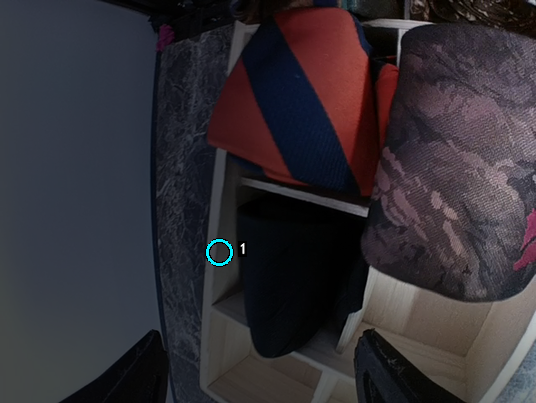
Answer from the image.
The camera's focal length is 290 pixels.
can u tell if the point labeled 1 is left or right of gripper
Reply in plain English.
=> Left, judging by the image.
